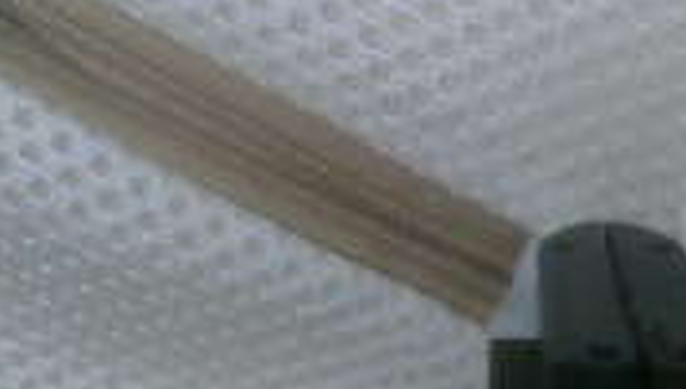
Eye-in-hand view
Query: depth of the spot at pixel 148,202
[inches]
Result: 4.3 in or so.
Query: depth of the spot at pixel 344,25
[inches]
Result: 4.1 in or so.
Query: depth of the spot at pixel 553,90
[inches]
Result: 4.1 in or so.
